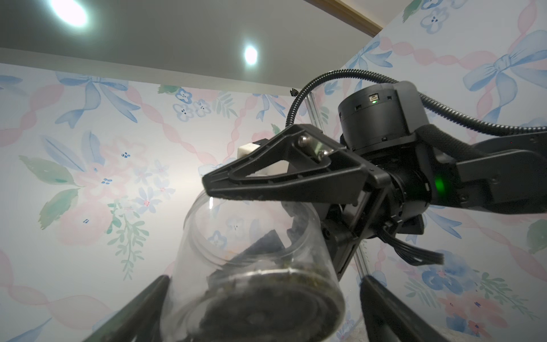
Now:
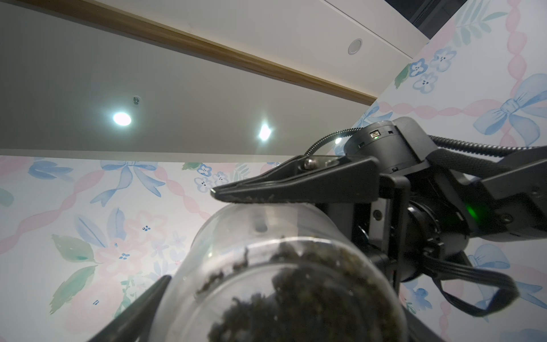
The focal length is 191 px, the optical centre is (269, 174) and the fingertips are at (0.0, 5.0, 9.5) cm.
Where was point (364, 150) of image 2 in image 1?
[359, 114]
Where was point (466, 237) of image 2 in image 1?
[427, 204]
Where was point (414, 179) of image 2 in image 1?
[398, 148]
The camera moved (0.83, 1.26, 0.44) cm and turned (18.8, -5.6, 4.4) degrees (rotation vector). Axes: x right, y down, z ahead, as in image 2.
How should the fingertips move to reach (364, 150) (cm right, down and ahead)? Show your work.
In image 1: (359, 114)
Lens distortion: small, but non-square pixels can throw off triangulation
Depth: about 18.5 cm
Right of the camera: about 9.2 cm
Down from the camera: about -2.1 cm
From the fingertips = (right, down, depth) - fingertips = (9.2, -2.1, 18.5) - (0.0, 5.0, 9.5) = (9.2, -7.1, 9.0) cm
Between the fingers? no
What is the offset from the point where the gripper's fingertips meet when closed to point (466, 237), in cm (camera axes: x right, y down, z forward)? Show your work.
In image 1: (427, 204)
Lens distortion: small, but non-square pixels can throw off triangulation
Depth: about 14.7 cm
Right of the camera: about 15.2 cm
Down from the camera: about 4.5 cm
From the fingertips = (right, down, depth) - fingertips = (15.2, 4.5, 14.7) - (0.0, 5.0, 9.5) = (15.2, -0.5, 5.2) cm
Between the fingers? no
